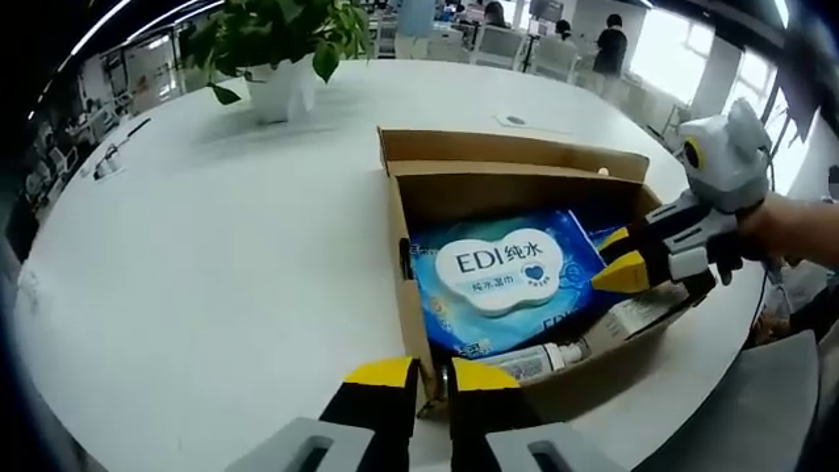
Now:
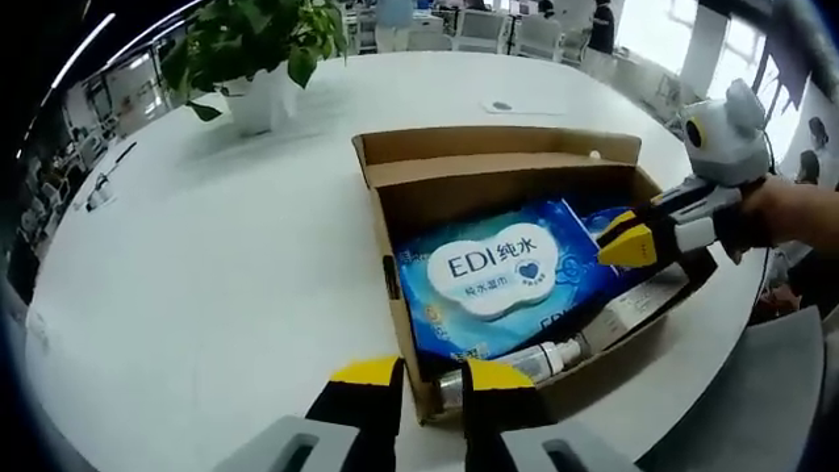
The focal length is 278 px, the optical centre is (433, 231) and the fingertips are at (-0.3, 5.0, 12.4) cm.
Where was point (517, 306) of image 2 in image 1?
[522, 305]
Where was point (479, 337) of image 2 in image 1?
[482, 332]
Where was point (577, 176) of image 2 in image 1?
[586, 189]
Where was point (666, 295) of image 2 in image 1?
[667, 304]
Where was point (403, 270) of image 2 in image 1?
[412, 261]
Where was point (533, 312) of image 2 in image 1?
[536, 312]
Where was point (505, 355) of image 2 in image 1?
[507, 352]
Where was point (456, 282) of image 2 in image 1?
[464, 277]
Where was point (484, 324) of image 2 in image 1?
[488, 320]
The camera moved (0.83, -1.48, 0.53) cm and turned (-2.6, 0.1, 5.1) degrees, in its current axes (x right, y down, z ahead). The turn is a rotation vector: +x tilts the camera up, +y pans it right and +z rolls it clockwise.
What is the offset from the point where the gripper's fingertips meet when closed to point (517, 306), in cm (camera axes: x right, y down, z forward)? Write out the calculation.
Match in image 1: (522, 305)
Lens distortion: small
With the camera's turn undone = (522, 305) rotated by (2.6, -0.1, -5.1) degrees = (526, 284)
Shift in y = 284 - 306 = -22 px
Pixels from centre = 284 - 231 = 53 px
Depth = (focal length * move down - pixels from centre * move ahead) / shift = (278 * (-1.48) - 53 * 0.53) / (-22) = (-411.44 - 28.09) / (-22) = -439.53 / (-22) = 20.0 cm
Right of the camera: about 6.4 cm
Down from the camera: about 5.7 cm
From the fingertips = (right, down, depth) - fingertips = (6.4, 5.7, 20.0) - (-0.3, 5.0, 12.4) = (6.7, 0.7, 7.6) cm
Is that point where the fingertips would close? no
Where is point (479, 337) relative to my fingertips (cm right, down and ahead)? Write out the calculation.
Match in image 1: (482, 332)
Lens distortion: small
With the camera's turn undone = (482, 332) rotated by (2.6, -0.1, -5.1) degrees = (489, 313)
Shift in y = 313 - 337 = -24 px
Pixels from centre = 313 - 231 = 82 px
Depth = (focal length * move down - pixels from centre * move ahead) / shift = (278 * (-1.48) - 82 * 0.53) / (-24) = (-411.44 - 43.46) / (-24) = -454.9 / (-24) = 19.0 cm
Right of the camera: about 3.3 cm
Down from the camera: about 7.7 cm
From the fingertips = (right, down, depth) - fingertips = (3.3, 7.7, 19.0) - (-0.3, 5.0, 12.4) = (3.6, 2.7, 6.6) cm
Is that point where the fingertips would close? no
